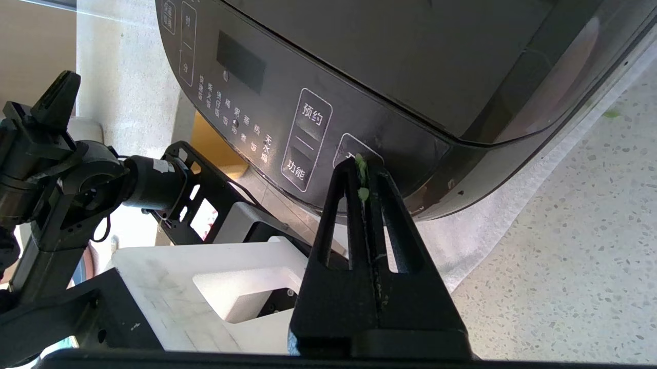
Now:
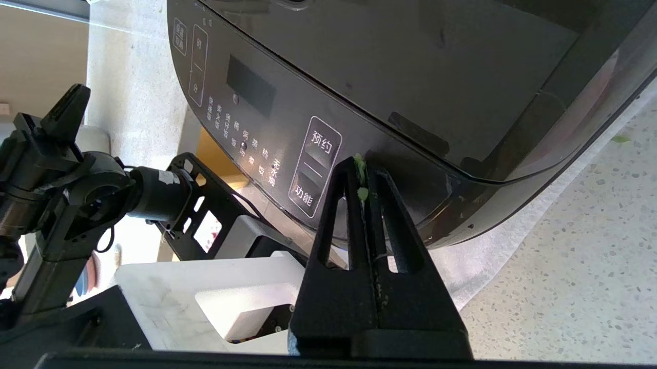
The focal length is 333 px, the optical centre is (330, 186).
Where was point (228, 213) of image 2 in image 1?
[224, 201]
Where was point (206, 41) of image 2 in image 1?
[195, 17]
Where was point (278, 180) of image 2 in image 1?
[271, 156]
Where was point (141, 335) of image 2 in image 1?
[140, 315]
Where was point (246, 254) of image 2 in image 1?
[243, 239]
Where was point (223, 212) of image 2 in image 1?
[219, 199]
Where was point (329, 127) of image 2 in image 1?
[319, 99]
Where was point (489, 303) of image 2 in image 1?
[484, 280]
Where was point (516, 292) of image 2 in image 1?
[510, 269]
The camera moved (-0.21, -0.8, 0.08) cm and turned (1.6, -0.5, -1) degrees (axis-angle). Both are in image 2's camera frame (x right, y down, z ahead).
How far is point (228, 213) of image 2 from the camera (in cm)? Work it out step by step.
In image 1: (224, 201)
Lens distortion: small
Without the rotation = (224, 201) rotated by (-1.6, 0.5, 1) degrees = (227, 208)
Parallax in y = 208 - 213 = -5 px, too small to triangulate
Depth by eye: about 51.8 cm
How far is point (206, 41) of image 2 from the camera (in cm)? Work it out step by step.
In image 1: (195, 17)
Lens distortion: small
Without the rotation = (195, 17) rotated by (-1.6, 0.5, 1) degrees = (203, 27)
Parallax in y = 27 - 41 = -14 px
Pixels from centre = 27 - 186 = -159 px
Depth = (focal length * move down - pixels from centre * move ahead) / parallax = (333 * (-0.8) - (-159) * 0.08) / (-14) = (-266.4 - (-12.72)) / (-14) = -253.68 / (-14) = 18.1 cm
